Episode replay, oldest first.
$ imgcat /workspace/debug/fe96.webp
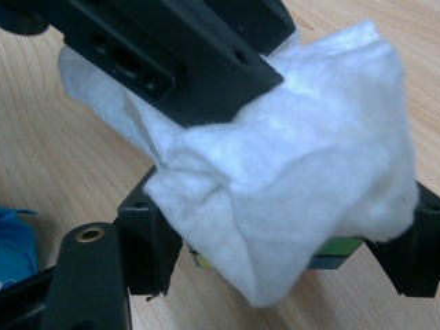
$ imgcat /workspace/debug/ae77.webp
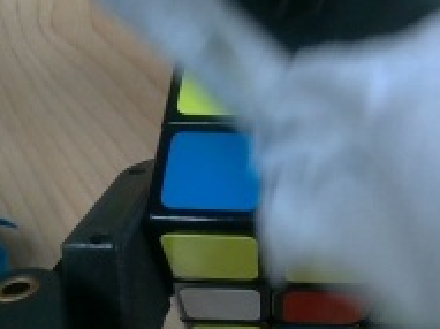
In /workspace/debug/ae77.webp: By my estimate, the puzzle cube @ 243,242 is 6.6 cm from the camera.
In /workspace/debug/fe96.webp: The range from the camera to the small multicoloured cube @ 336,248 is 8.2 cm.
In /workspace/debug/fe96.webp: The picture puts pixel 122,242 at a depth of 6.9 cm.
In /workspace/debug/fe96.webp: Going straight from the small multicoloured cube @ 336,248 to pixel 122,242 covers 5.6 cm.
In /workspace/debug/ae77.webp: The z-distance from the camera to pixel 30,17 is 20.6 cm.
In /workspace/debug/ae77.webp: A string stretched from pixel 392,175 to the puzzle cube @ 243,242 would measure 2.1 cm.
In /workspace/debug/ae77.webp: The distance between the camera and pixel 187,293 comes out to 7.8 cm.
